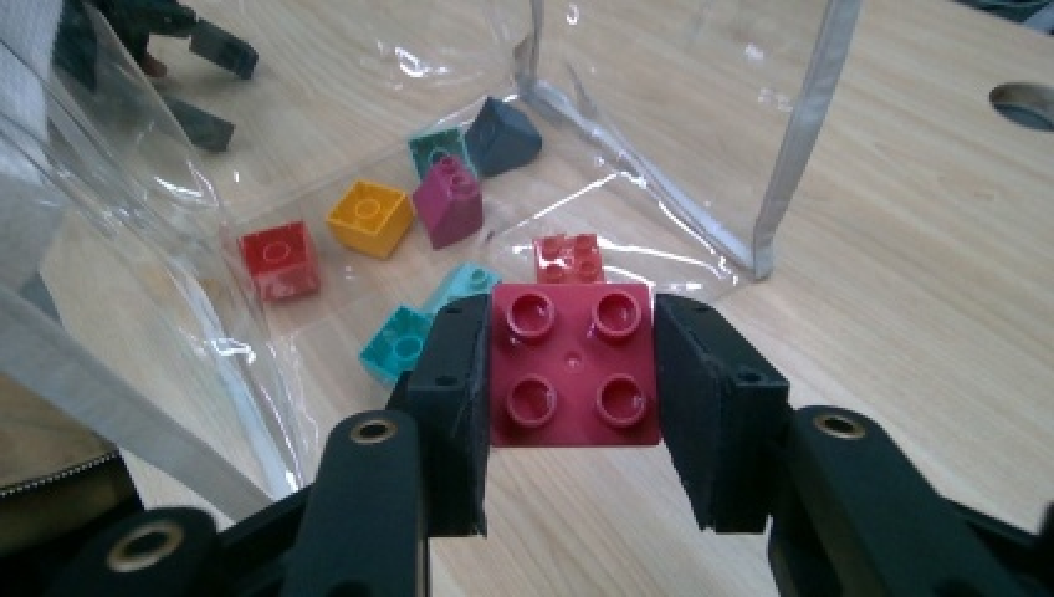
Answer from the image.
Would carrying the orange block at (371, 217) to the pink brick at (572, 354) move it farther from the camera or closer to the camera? closer
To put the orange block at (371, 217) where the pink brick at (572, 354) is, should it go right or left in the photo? right
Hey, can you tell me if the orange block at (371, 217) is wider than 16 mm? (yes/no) yes
